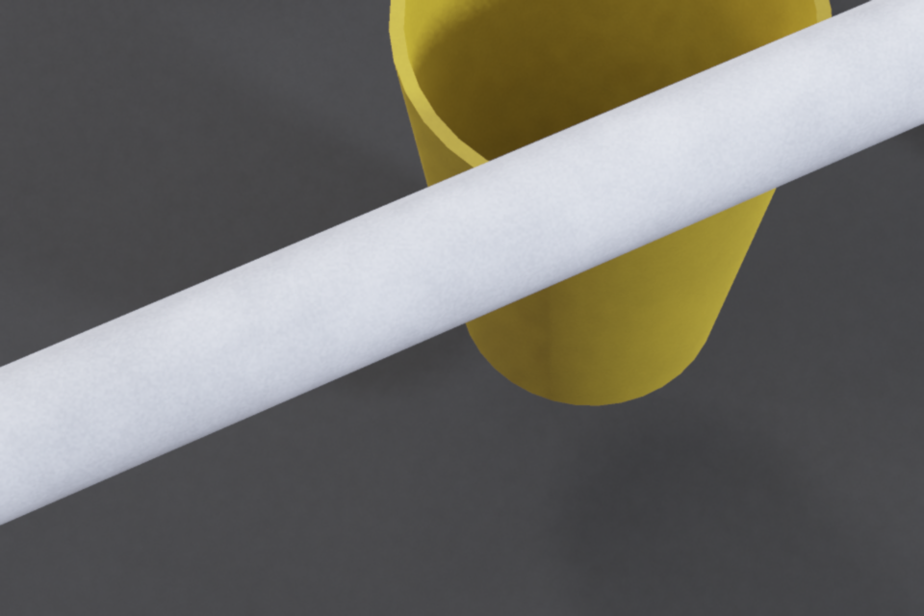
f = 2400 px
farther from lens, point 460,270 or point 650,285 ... point 650,285
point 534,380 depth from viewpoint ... 56.9 cm
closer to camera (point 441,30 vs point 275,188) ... point 441,30
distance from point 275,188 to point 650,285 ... 17.7 cm
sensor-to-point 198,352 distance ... 42.2 cm
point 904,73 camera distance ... 45.1 cm
